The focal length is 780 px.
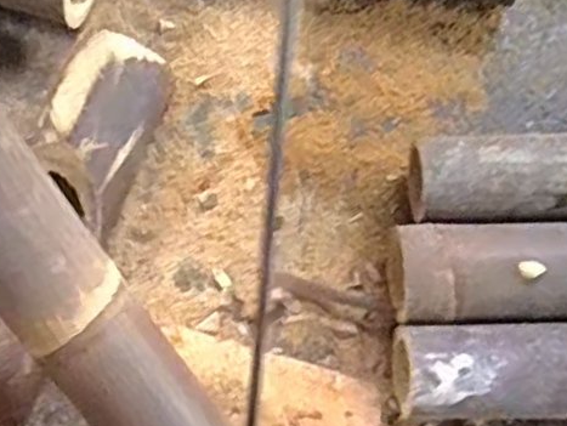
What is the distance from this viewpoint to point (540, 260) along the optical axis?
510 mm

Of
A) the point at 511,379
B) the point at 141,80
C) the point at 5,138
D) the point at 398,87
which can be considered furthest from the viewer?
the point at 398,87

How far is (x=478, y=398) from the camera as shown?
48.9 cm

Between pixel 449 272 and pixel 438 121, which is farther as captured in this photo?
pixel 438 121

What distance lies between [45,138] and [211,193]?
0.125m

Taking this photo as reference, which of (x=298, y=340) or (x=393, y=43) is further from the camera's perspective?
(x=393, y=43)

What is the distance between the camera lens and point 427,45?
617mm

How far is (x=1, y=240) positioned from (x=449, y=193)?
292 mm

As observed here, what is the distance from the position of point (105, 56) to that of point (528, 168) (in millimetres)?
300

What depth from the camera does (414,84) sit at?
607 millimetres

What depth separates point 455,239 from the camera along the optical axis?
52.2cm

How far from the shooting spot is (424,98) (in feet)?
1.981

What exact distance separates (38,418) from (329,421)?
0.644ft

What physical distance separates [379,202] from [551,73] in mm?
174

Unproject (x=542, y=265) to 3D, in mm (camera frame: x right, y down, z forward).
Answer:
(162, 32, 503)

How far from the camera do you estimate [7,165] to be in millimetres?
372

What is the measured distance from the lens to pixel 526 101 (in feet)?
1.990

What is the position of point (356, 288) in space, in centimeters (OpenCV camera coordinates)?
(5.1, 5.3, 56.3)

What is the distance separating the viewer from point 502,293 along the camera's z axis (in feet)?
1.656

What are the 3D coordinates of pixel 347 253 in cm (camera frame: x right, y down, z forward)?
(4.6, 2.9, 57.3)

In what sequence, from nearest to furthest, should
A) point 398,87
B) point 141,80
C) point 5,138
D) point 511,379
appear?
point 5,138 < point 511,379 < point 141,80 < point 398,87
